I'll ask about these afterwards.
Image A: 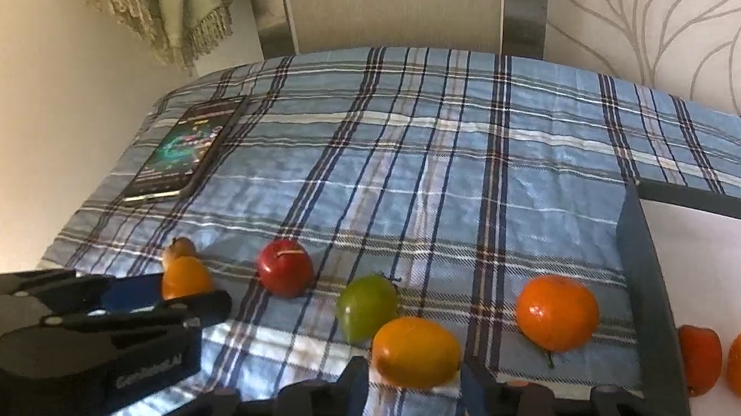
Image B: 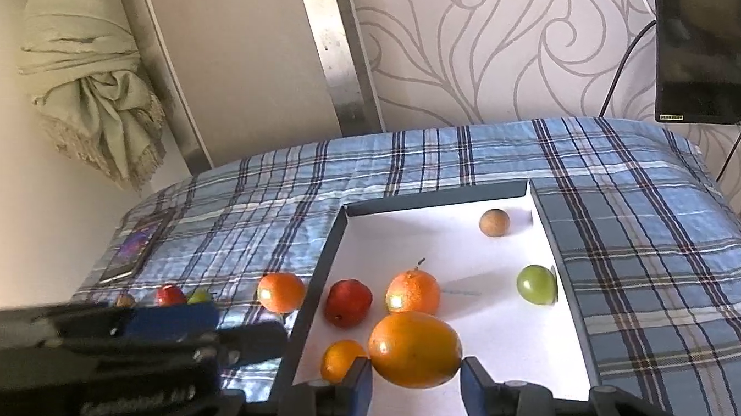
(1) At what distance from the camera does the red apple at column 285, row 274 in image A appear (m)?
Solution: approx. 0.205 meters
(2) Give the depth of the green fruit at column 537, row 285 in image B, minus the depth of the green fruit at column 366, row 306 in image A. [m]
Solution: 0.080 meters
